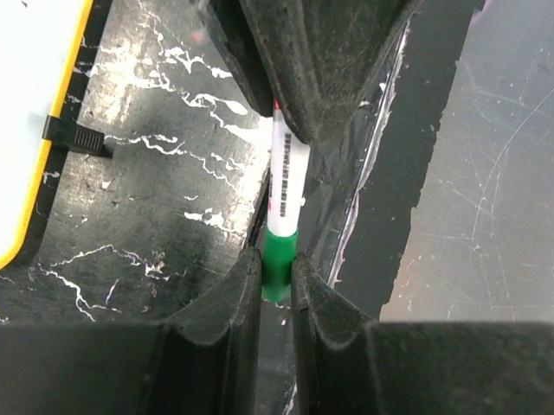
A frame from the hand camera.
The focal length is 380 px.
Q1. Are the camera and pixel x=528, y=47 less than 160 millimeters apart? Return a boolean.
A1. False

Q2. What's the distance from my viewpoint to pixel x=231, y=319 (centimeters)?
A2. Approx. 8.0 centimeters.

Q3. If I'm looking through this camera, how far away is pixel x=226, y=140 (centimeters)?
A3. Approx. 25.7 centimeters.

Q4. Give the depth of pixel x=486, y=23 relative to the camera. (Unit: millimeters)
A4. Approx. 316 millimeters.

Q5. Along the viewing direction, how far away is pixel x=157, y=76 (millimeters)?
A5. Approx. 243 millimeters.

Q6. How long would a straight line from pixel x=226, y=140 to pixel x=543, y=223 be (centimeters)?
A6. Approx. 30.1 centimeters.

